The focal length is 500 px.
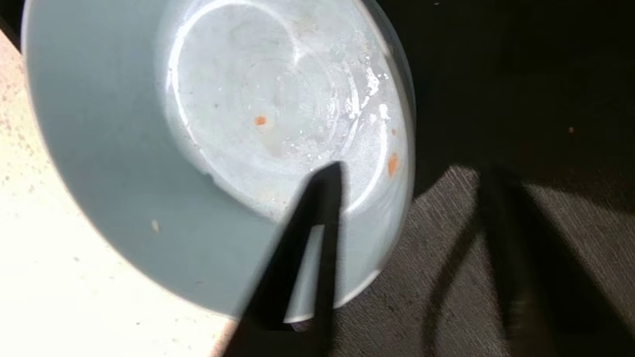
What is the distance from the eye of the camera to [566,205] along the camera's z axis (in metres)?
0.15

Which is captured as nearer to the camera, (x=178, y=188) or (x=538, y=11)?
(x=538, y=11)

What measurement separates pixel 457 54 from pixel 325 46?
0.04 metres

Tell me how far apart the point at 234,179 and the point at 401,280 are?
0.07m

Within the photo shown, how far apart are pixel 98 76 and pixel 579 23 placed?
146 millimetres

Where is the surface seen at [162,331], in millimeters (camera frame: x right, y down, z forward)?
(-83, 83, 271)

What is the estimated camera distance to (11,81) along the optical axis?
24.8cm

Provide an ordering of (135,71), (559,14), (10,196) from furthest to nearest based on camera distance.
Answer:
(10,196), (135,71), (559,14)

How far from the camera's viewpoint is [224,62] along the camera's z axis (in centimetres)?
17.4

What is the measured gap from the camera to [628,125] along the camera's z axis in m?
0.14

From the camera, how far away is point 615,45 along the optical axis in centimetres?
13.0

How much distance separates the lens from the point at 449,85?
155 mm

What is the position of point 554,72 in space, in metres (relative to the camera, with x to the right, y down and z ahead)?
(0.070, -0.031, 0.140)

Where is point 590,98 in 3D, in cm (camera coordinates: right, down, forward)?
(8.0, -2.4, 13.8)

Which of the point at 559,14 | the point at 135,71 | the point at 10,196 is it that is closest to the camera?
the point at 559,14

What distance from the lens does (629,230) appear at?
0.14 metres

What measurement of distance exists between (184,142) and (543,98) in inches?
4.91

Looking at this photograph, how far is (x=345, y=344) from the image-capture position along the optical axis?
21.7cm

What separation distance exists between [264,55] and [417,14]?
0.05 m

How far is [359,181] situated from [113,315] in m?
0.19

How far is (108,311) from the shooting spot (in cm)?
28.5

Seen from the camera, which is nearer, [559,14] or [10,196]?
[559,14]

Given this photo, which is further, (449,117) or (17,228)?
(17,228)
